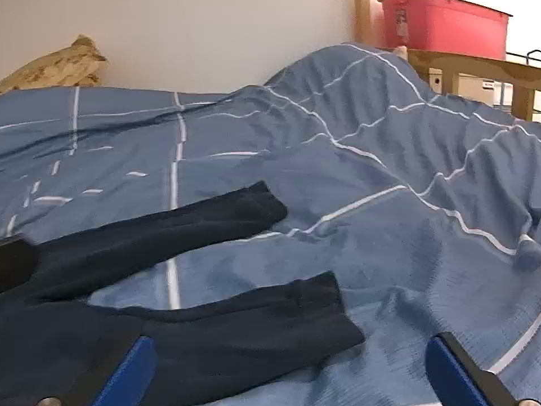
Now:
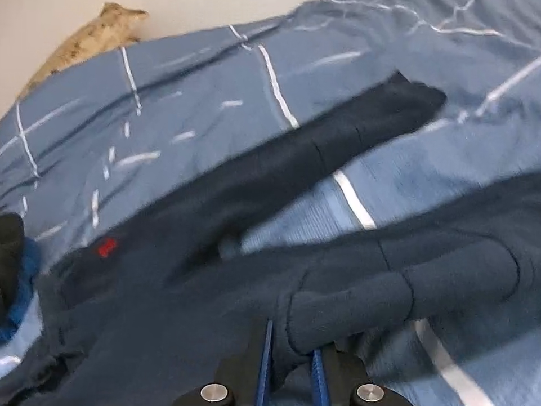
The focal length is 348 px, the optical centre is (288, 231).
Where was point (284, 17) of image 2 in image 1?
[224, 96]
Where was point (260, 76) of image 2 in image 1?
[169, 155]
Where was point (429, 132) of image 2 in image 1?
[258, 239]
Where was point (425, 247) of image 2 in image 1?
[185, 326]
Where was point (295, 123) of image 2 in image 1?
[174, 207]
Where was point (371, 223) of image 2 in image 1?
[176, 303]
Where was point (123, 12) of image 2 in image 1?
[89, 52]
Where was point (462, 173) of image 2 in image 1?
[255, 279]
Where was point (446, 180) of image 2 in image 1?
[239, 282]
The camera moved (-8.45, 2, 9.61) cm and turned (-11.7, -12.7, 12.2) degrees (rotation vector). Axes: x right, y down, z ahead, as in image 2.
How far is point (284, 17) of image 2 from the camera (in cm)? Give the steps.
In image 1: (224, 96)
Lens distortion: too large to triangulate
Estimated depth ≈ 95.0 cm
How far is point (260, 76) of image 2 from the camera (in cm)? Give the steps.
In image 1: (169, 155)
Lens distortion: too large to triangulate
Estimated depth ≈ 54.7 cm
